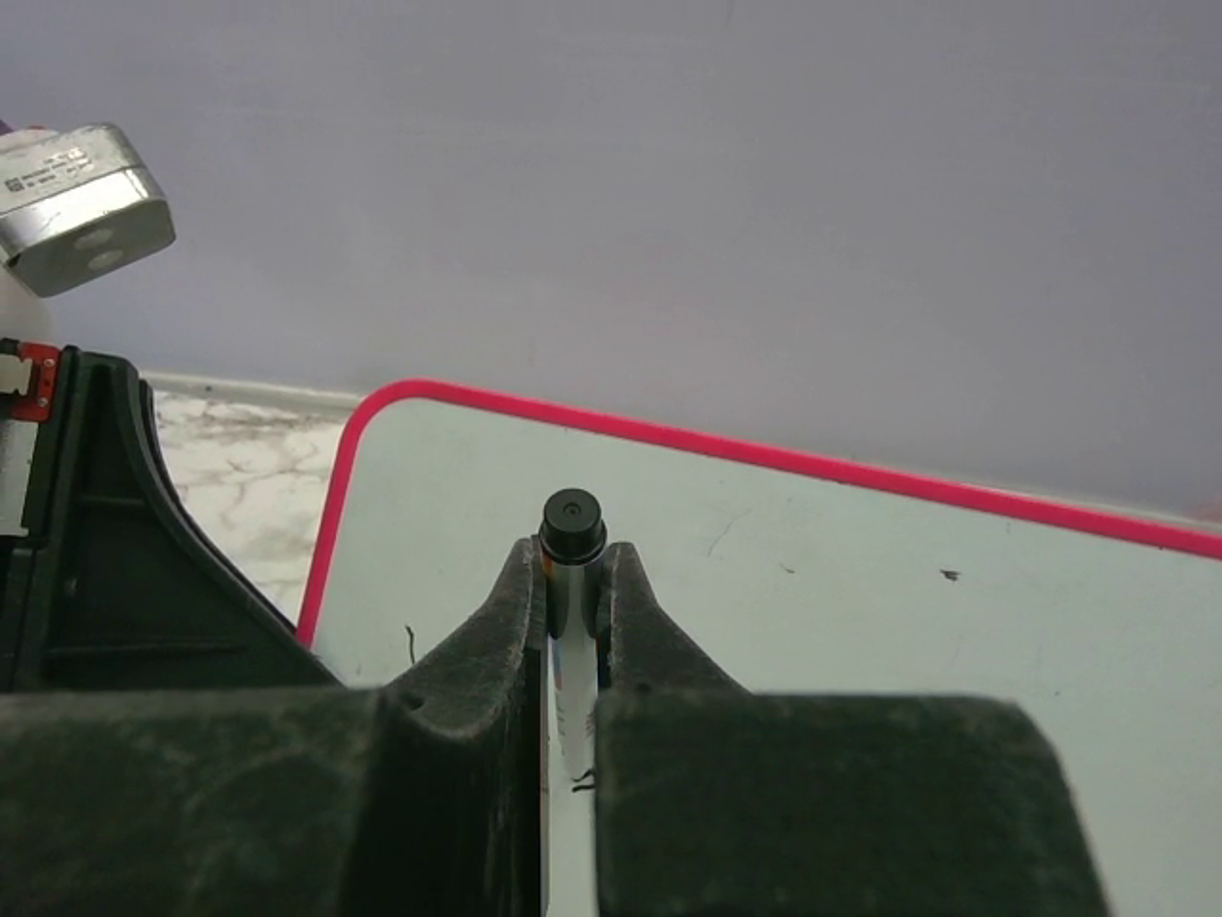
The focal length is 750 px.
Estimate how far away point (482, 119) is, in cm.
52.9
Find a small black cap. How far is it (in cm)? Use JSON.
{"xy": [569, 533], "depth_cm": 11.1}
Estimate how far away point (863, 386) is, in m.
0.587
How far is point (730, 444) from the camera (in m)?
0.215
